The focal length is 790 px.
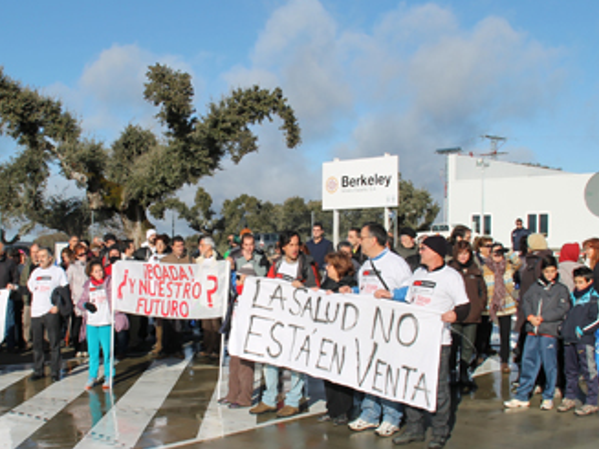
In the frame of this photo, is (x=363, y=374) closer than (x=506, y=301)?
Yes

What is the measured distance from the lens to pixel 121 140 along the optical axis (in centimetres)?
2683

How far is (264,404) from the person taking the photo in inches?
364

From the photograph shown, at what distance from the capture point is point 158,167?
25.7 metres

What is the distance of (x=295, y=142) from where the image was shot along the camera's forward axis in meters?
26.8

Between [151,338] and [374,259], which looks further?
[151,338]

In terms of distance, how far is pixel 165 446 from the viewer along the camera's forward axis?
7550mm

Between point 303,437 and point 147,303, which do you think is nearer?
point 303,437

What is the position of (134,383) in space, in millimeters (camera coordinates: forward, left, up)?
(11064, 2338, -2260)

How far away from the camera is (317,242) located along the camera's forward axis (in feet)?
48.9

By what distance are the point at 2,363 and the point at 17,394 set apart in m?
3.12

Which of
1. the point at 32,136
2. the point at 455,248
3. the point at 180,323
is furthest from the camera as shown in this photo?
the point at 32,136

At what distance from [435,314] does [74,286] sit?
24.1ft

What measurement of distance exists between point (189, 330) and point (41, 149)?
488 inches

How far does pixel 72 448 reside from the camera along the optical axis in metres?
7.45

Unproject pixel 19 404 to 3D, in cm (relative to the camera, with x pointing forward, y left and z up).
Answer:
(958, 347, -222)

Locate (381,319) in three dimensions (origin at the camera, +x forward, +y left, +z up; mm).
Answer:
(7925, -818, -952)

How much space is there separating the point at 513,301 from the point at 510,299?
13cm

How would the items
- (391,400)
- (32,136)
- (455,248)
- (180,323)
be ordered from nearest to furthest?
(391,400) < (455,248) < (180,323) < (32,136)

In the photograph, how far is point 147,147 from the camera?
26973 mm

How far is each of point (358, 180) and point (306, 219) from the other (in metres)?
40.4

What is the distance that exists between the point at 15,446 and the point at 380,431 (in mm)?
3626

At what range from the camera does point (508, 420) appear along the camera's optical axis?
8661 mm
